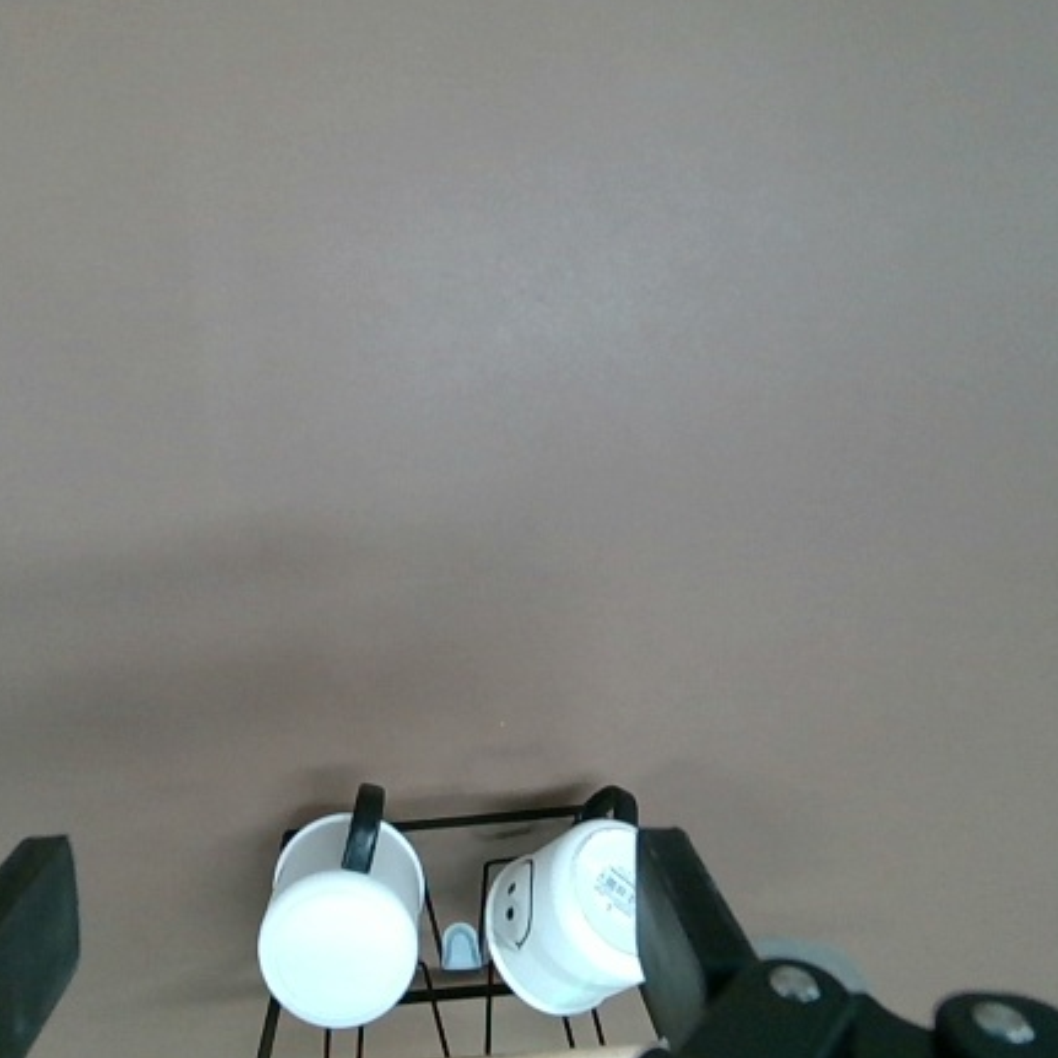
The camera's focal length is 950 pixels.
how long is the cup seen at (342,926) Approximately 114 millimetres.
